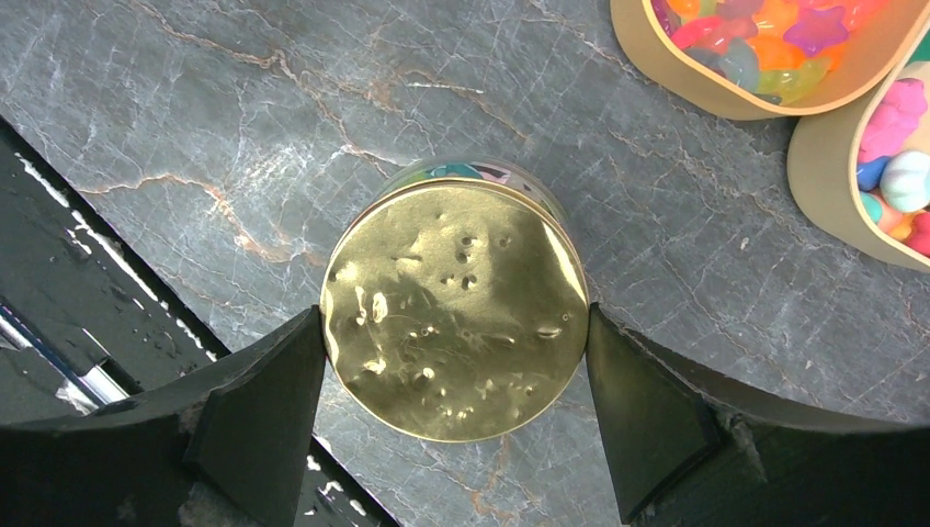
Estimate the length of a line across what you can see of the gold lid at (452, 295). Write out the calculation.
Real size ≈ 8.1 cm
Edge pixels: (433, 183), (477, 439)
Size in pixels = √((477 − 433)² + (439 − 183)²) = 260 px
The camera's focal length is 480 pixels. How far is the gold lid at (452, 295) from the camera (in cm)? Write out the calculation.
Depth = focal length × real size / size in pixels = 480 × 8.1 / 260 = 15.0 cm
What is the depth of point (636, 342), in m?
0.112
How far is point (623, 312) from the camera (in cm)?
22.7
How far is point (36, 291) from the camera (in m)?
0.221
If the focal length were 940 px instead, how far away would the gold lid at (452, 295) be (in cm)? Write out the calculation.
Depth = focal length × real size / size in pixels = 940 × 8.1 / 260 = 29.3 cm
